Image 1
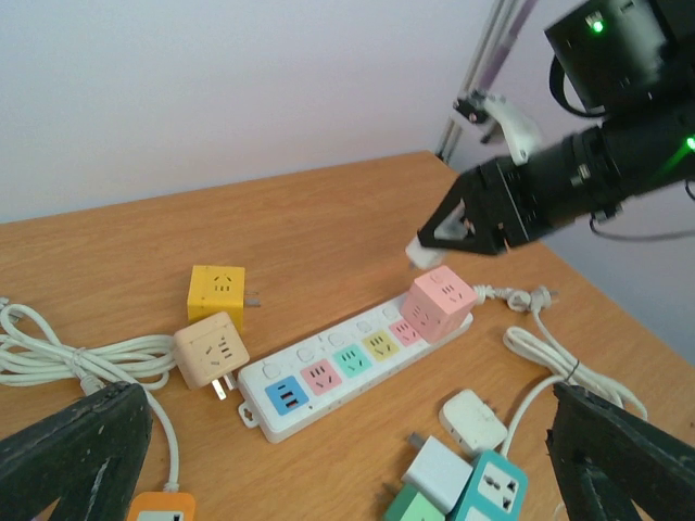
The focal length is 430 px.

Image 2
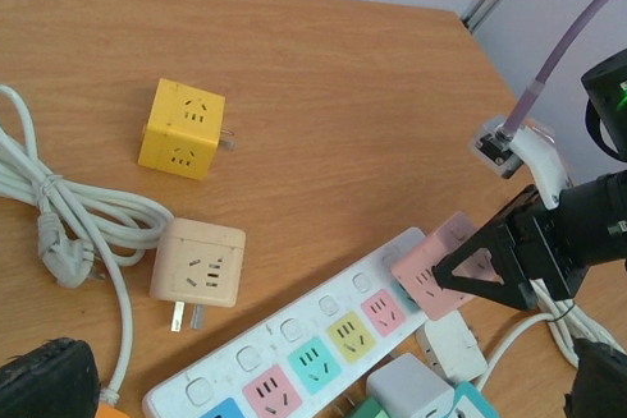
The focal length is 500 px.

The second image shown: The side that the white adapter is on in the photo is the right.
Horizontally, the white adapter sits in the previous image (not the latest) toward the right.
